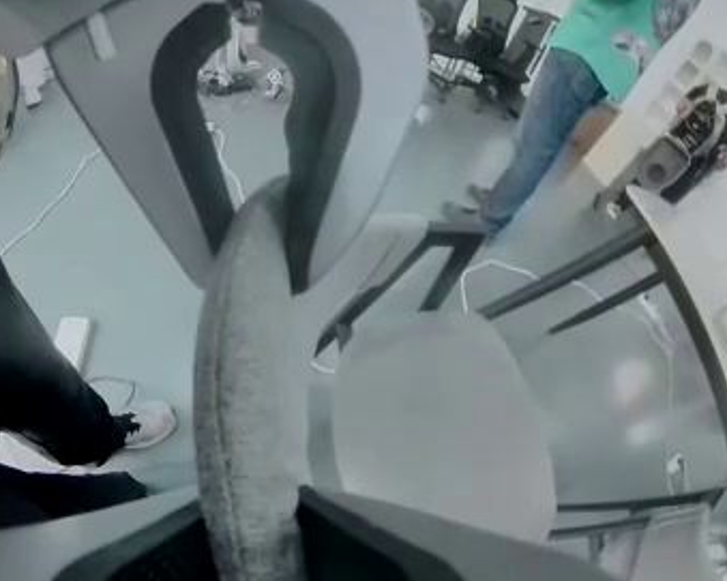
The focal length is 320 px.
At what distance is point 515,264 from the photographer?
5.281 ft

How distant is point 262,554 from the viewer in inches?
2.52

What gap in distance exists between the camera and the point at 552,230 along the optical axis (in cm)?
192.1

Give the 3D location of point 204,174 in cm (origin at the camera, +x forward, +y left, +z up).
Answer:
(8.5, 4.5, 3.6)

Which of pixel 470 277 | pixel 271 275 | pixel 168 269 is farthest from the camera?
pixel 470 277

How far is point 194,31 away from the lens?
6.9cm

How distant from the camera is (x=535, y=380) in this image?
4.250ft

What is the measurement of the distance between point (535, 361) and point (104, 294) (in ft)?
5.416

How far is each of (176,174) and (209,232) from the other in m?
0.020

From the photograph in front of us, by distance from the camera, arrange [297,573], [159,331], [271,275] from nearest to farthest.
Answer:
[297,573], [271,275], [159,331]

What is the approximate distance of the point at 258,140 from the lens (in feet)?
4.915

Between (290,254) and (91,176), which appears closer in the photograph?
(290,254)

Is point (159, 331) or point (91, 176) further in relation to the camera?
point (91, 176)

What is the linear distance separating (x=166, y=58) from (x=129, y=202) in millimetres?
1258

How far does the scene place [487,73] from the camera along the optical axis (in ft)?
9.261

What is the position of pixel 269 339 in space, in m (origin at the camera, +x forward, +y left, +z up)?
(0.095, 0.028, -0.015)

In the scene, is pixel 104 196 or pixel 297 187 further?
pixel 104 196

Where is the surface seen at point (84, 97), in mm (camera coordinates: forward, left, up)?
(59, 69, 55)

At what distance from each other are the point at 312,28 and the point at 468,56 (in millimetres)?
3360

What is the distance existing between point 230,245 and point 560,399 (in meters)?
1.562

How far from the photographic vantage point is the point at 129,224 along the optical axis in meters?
0.941

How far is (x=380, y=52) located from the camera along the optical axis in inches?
3.17

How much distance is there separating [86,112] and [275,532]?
0.416 feet
